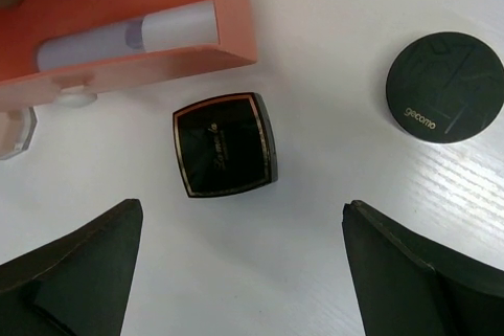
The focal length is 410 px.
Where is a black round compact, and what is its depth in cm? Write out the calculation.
Position in the image: (445, 85)
Edge pixels: (446, 31), (446, 142)
Size in the image = 142 - 31 = 111 px
Physical size ≈ 6.1 cm
Depth = focal length × physical size / size in the image = 410 × 6.1 / 111 = 22.5 cm
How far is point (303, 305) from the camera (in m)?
0.279
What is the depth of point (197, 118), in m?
0.282
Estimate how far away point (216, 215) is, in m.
0.298
